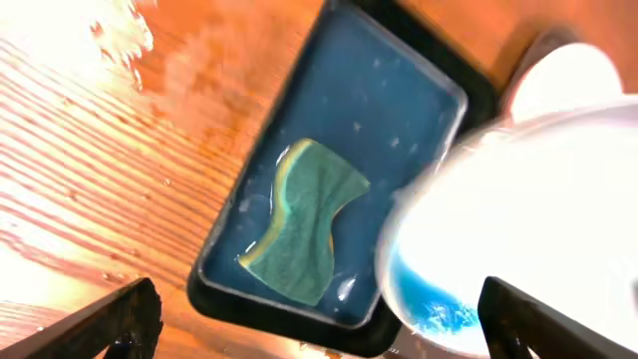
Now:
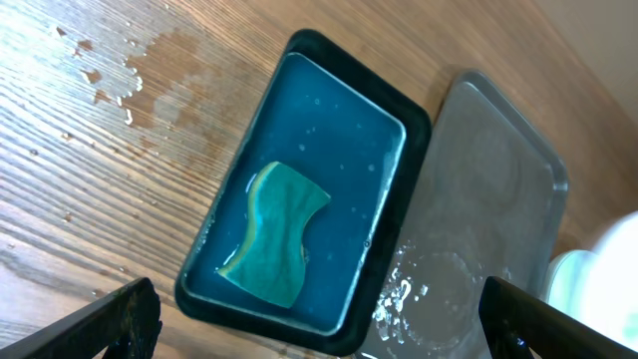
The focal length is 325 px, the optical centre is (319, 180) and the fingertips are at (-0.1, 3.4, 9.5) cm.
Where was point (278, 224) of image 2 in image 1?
[307, 215]
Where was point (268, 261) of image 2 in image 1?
[294, 255]
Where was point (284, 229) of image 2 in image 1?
[314, 221]
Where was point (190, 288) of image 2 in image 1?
[207, 276]
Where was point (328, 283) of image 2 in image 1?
[358, 277]
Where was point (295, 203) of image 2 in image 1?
[328, 191]
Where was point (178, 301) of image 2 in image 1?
[191, 295]
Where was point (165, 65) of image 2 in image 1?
[181, 16]
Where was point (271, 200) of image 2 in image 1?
[301, 187]
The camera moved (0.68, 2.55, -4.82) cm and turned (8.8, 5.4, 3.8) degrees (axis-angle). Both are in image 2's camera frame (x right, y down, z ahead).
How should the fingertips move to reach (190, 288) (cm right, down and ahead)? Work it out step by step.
Match in image 1: (207, 276)
Lens distortion: small
Corrected for the turn = (207, 276) rotated by (-8.8, -5.4, -3.8) degrees = (172, 348)
Parallax in y = 348 - 288 = 60 px
Pixels from centre = 348 - 180 = 168 px
Depth = (focal length * move down - pixels from centre * move ahead) / parallax = (325 * 2.55 - 168 * (-4.82)) / 60 = (828.75 - (-809.76)) / 60 = 1638.51 / 60 = 27.3 cm
Right of the camera = (x - centre x) * depth / focal length = (190 - 319) * 27.3 / 325 = -10.8 cm
Down from the camera = (y - centre y) * depth / focal length = (288 - 180) * 27.3 / 325 = 9.1 cm
From the fingertips = (right, down, depth) - fingertips = (-10.8, 9.1, 27.3) - (-0.1, 3.4, 9.5) = (-10.7, 5.7, 17.8) cm
Between the fingers? no
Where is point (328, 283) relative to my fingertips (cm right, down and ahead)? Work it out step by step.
Match in image 1: (358, 277)
Lens distortion: small
Corrected for the turn = (358, 277) rotated by (-8.8, -5.4, -3.8) degrees = (337, 331)
Parallax in y = 331 - 283 = 48 px
Pixels from centre = 331 - 180 = 151 px
Depth = (focal length * move down - pixels from centre * move ahead) / parallax = (325 * 2.55 - 151 * (-4.82)) / 48 = (828.75 - (-727.82)) / 48 = 1556.57 / 48 = 32.4 cm
Right of the camera = (x - centre x) * depth / focal length = (328 - 319) * 32.4 / 325 = 0.9 cm
Down from the camera = (y - centre y) * depth / focal length = (283 - 180) * 32.4 / 325 = 10.3 cm
From the fingertips = (right, down, depth) - fingertips = (0.9, 10.3, 32.4) - (-0.1, 3.4, 9.5) = (1.0, 6.9, 22.9) cm
Between the fingers? no
